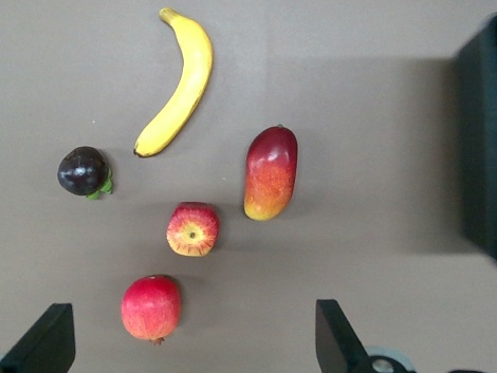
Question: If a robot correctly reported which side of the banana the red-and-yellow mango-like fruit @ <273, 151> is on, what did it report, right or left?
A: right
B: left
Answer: A: right

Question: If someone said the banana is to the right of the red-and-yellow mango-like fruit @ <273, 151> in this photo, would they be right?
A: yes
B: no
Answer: B: no

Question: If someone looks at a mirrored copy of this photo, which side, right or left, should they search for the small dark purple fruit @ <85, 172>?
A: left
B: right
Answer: B: right

